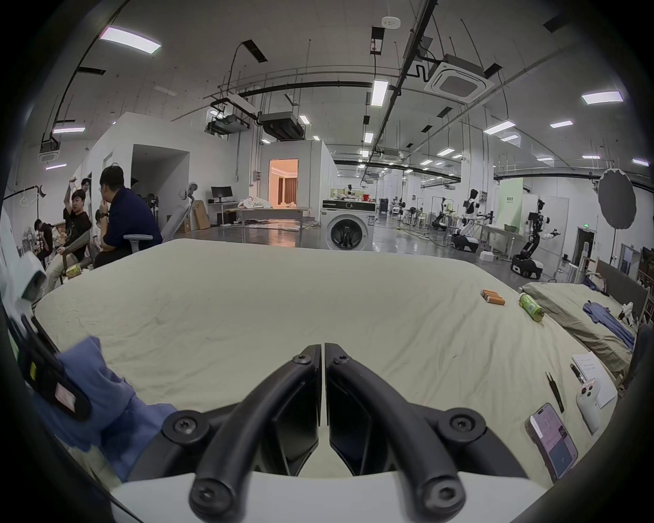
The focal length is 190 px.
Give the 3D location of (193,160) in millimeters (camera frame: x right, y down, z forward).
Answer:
(-3823, -2904, 4194)

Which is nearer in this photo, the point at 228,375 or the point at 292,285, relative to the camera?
the point at 228,375

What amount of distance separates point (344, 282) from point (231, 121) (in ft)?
21.29

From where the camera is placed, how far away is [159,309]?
38.1 centimetres

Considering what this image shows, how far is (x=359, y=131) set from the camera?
7.43 meters

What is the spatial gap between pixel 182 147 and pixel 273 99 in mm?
4247

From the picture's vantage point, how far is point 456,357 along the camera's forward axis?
299mm

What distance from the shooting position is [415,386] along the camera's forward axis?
250mm

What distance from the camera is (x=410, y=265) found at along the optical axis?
0.85 metres

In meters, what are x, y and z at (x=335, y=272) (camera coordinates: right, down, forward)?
(0.032, 0.040, 0.712)

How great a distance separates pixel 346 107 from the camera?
647.2 centimetres

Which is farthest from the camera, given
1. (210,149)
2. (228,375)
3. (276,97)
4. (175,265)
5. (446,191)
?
(446,191)

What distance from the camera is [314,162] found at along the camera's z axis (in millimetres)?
6280

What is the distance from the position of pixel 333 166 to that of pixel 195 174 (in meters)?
5.26

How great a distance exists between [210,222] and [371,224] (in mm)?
5456

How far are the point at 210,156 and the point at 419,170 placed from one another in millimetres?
7769

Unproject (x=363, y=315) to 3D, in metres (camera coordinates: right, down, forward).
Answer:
(0.088, 0.130, 0.452)

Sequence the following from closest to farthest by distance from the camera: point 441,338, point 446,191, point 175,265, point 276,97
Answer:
point 441,338 → point 175,265 → point 276,97 → point 446,191

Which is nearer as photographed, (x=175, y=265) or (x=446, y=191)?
(x=175, y=265)

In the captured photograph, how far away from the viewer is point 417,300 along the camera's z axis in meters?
0.53

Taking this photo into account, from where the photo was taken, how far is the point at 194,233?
175.91 inches

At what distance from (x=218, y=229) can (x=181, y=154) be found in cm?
260.9

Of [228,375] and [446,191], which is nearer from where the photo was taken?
[228,375]
